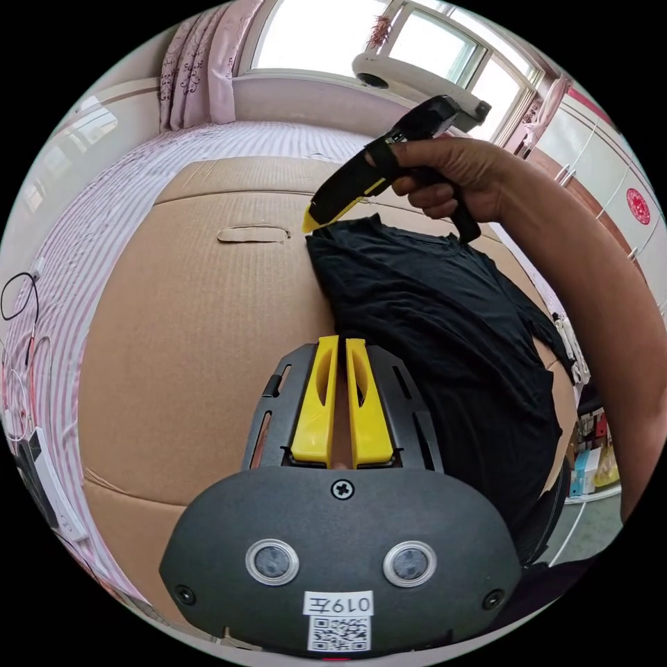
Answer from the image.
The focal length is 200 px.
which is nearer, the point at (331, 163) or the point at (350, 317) The point at (350, 317)
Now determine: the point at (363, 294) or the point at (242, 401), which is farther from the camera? The point at (363, 294)
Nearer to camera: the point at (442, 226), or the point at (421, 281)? The point at (421, 281)
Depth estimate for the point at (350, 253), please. Roughly 33.9 cm
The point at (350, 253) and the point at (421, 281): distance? Roughly 14.9 cm
